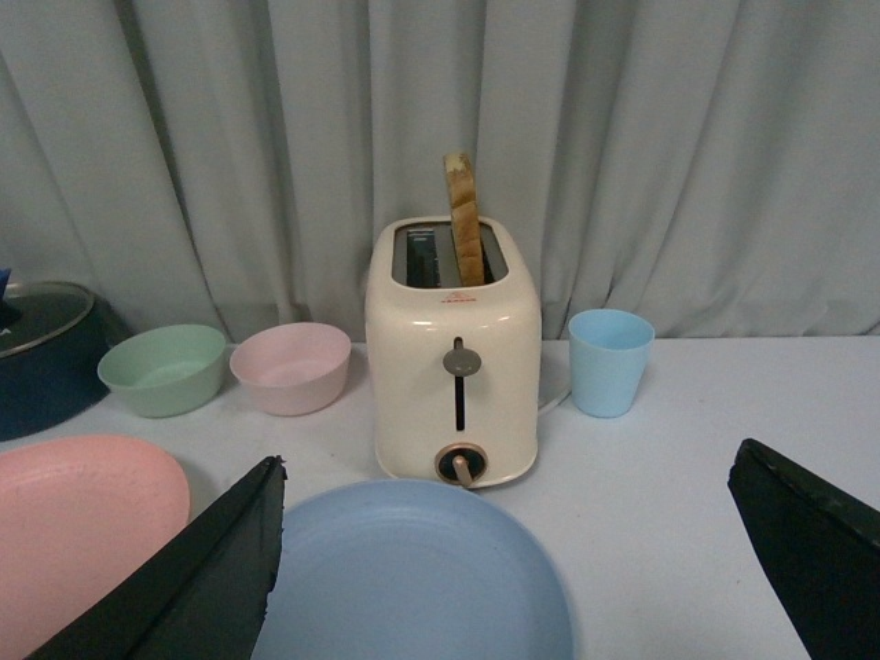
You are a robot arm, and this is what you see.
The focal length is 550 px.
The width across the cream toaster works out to 0.121m.
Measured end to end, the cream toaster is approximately 0.199m.
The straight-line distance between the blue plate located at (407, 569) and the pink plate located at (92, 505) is 0.259m.
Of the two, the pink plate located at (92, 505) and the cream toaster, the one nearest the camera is the cream toaster.
